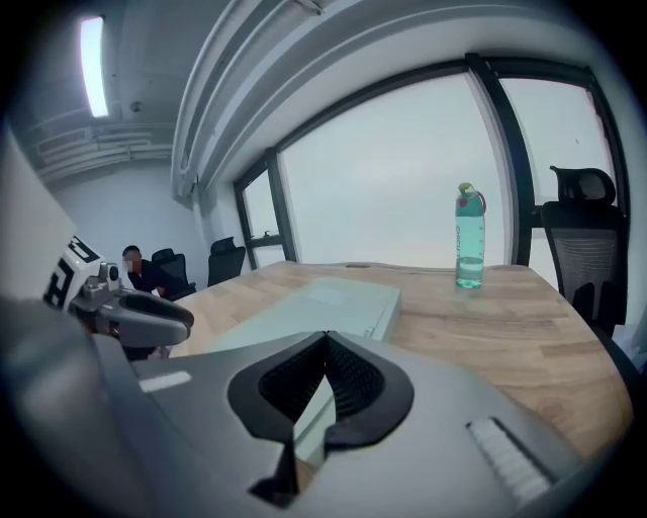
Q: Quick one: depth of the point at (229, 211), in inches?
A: Looks like 69.9 inches.
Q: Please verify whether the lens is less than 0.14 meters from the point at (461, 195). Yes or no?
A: no
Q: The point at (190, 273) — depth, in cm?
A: It's roughly 201.0 centimeters from the lens.
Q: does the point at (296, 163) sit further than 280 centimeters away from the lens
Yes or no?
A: no
